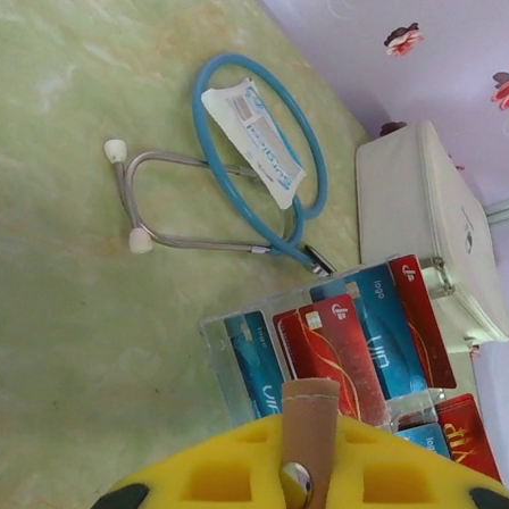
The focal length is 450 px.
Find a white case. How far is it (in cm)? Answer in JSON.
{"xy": [426, 226], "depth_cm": 45.1}
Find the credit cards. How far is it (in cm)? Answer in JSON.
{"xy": [336, 351], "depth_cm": 28.3}
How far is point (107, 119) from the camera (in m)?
0.26
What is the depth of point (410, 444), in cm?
7.6
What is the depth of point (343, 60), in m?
0.54
